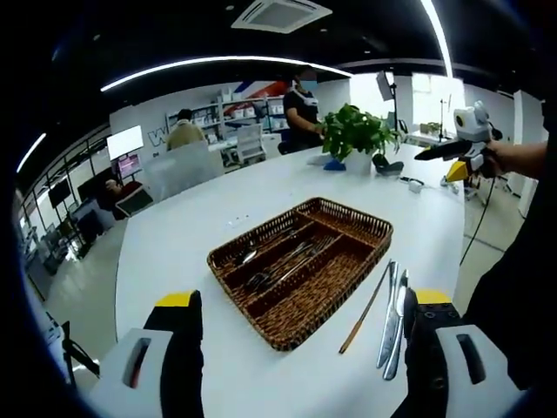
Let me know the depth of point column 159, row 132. 338.6 cm
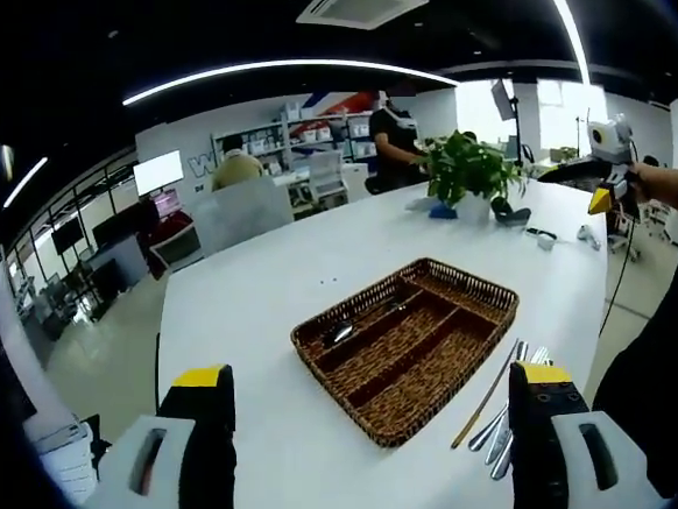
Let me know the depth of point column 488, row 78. 356.0 cm
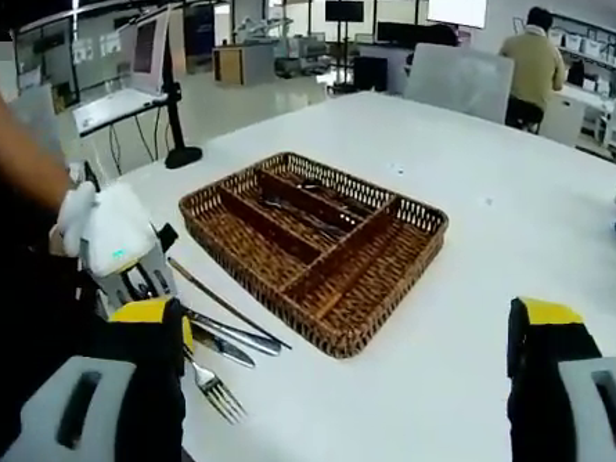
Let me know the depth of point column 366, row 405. 24.1 cm
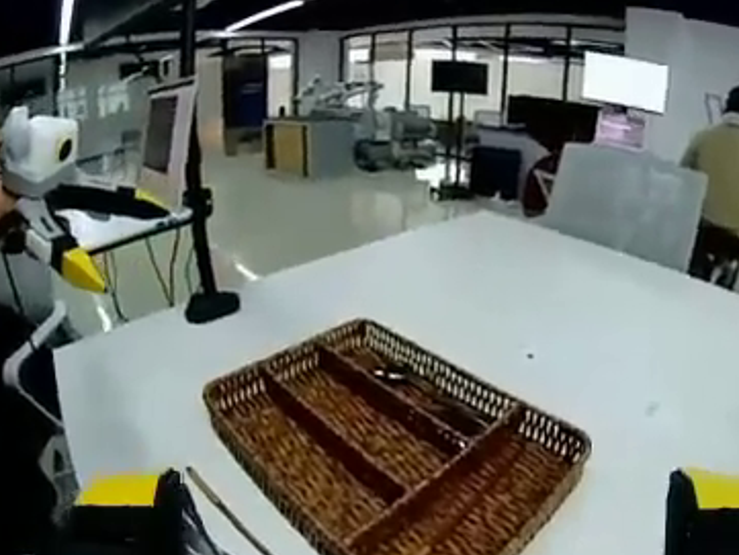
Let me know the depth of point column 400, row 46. 577.7 cm
